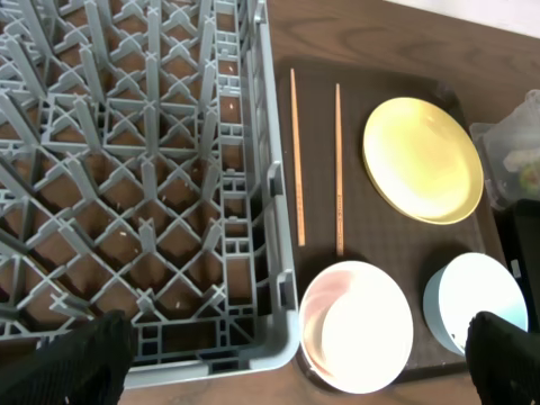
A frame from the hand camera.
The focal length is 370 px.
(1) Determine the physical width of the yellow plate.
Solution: About 184 mm
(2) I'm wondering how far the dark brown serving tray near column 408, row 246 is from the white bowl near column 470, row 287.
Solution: About 88 mm
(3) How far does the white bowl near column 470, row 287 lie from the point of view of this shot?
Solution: About 442 mm
